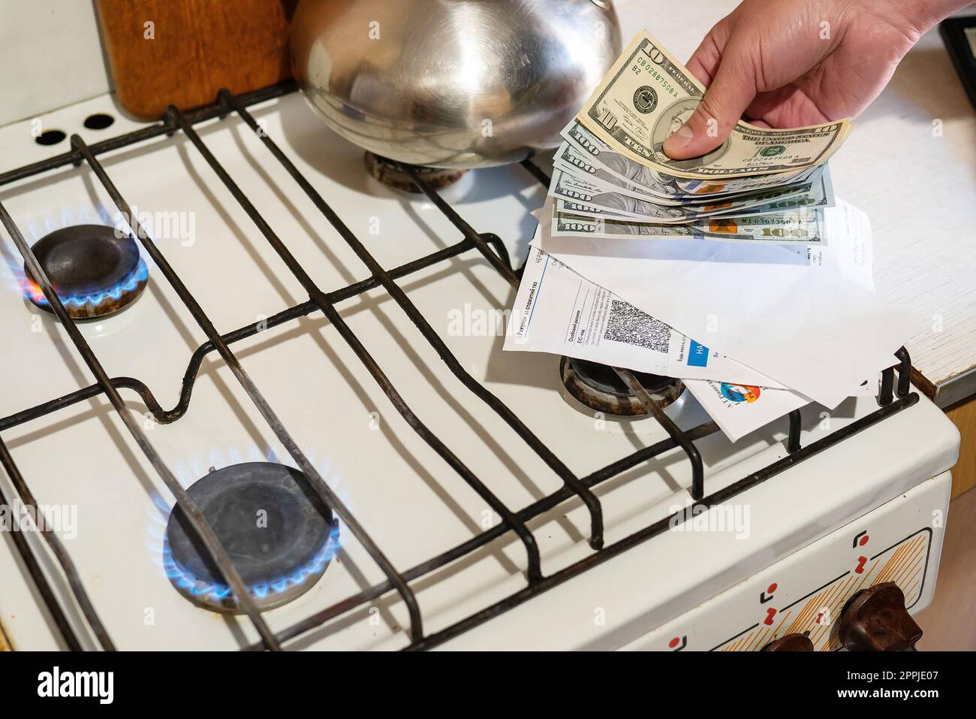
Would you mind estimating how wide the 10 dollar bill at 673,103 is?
0.05 m

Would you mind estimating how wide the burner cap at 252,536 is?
0.09 m

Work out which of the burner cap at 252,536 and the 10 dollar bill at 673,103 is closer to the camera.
the burner cap

